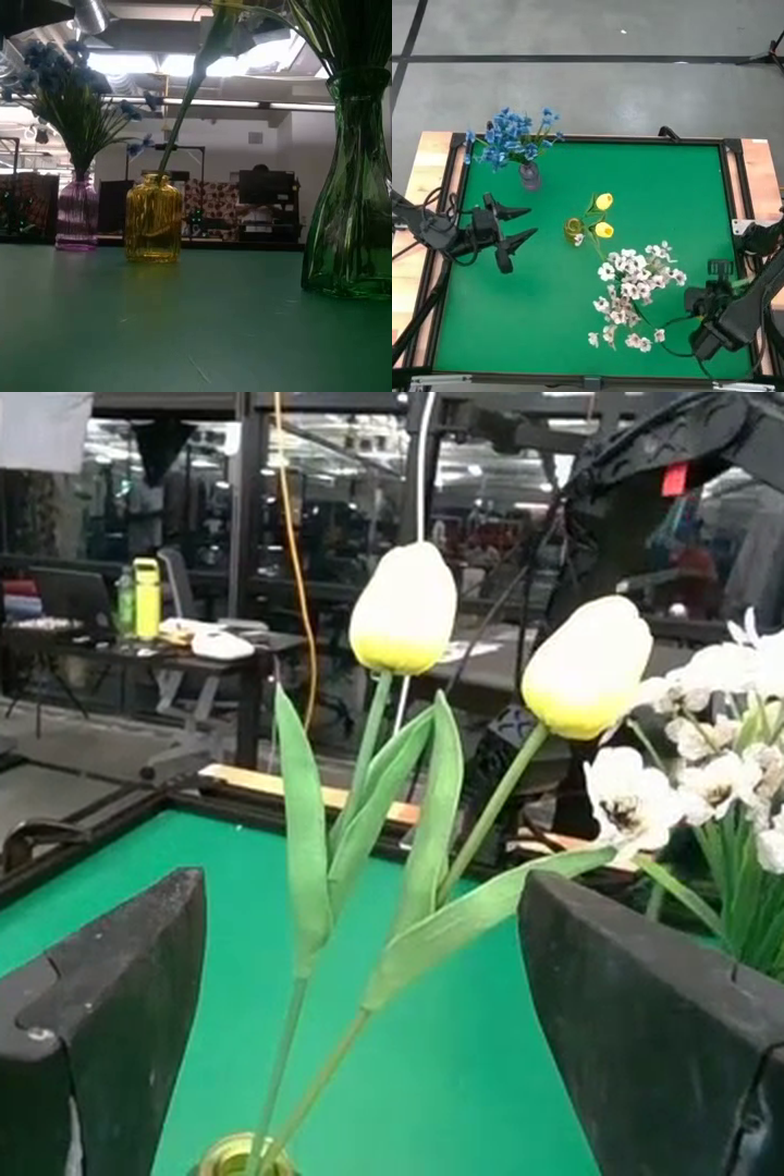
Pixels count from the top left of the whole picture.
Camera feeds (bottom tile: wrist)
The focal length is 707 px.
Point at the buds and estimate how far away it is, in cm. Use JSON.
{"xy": [406, 606], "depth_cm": 24.0}
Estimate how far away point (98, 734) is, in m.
3.47
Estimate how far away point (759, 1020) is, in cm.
6.2
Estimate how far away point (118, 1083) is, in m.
0.07
